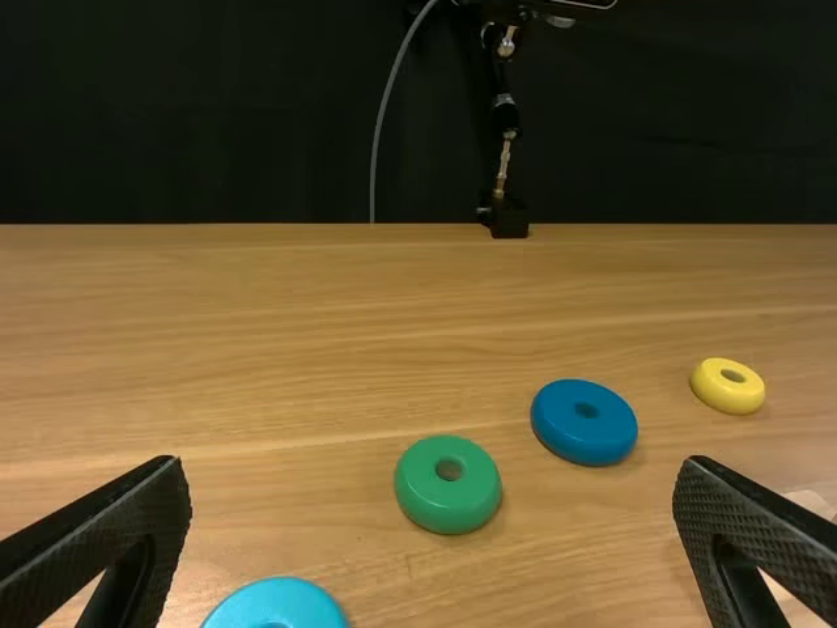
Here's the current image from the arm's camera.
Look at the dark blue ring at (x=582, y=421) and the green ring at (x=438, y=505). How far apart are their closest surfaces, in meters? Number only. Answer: 0.05
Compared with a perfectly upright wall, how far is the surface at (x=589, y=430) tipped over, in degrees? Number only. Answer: 89
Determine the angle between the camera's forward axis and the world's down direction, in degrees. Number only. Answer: 59
